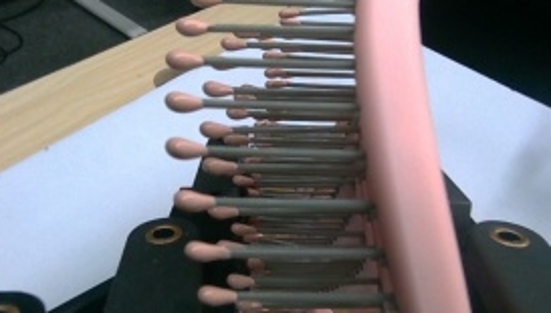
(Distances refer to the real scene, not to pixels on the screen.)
line length pixel [61, 265] to pixel [519, 146]: 39.5 cm
pixel [539, 162] z distance from camera: 40.1 cm
pixel [150, 122] depth value: 34.9 cm
front-most of pixel [527, 301], pixel [3, 196]: Pixel [527, 301]
pixel [61, 265] vs pixel [103, 140] nearer camera: Pixel [61, 265]
pixel [519, 146] camera distance: 41.3 cm
